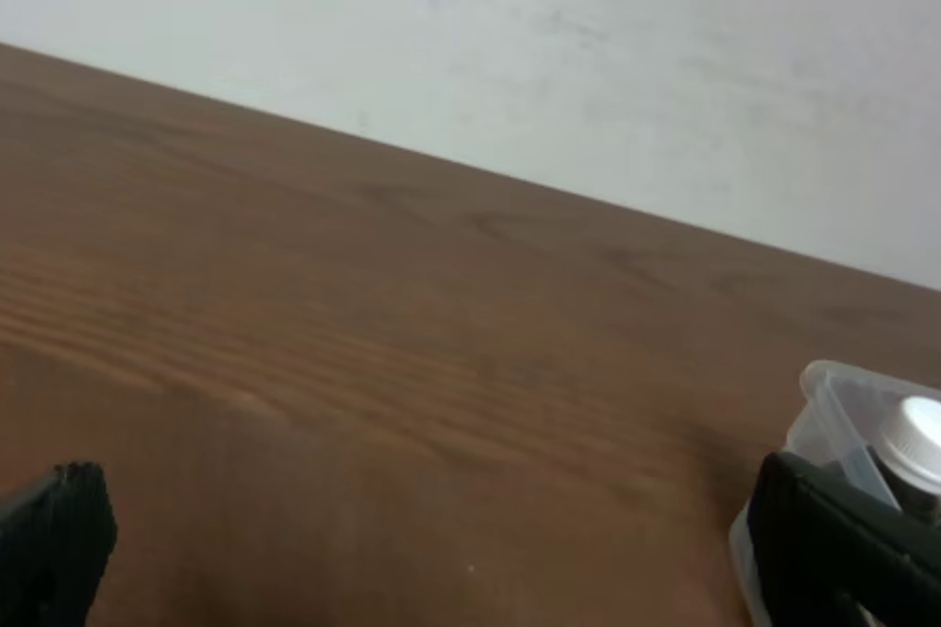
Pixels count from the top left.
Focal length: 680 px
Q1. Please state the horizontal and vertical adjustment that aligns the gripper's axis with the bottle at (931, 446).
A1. 18.4 centimeters right, 9.4 centimeters down

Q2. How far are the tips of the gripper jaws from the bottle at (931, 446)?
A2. 23.6 centimeters

